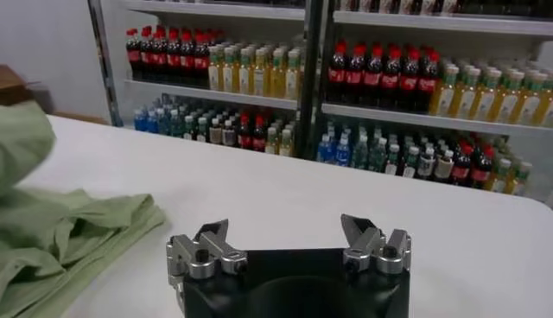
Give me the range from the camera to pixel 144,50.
It's roughly 134.6 centimeters from the lens.
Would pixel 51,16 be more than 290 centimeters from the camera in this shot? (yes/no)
No
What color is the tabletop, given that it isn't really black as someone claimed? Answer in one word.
White
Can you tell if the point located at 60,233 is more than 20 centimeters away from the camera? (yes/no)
Yes
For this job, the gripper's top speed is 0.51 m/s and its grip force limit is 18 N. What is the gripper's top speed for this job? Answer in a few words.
0.51 m/s
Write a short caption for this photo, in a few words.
Robot gripper facing stocked drink shelves
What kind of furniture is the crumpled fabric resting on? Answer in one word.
Table
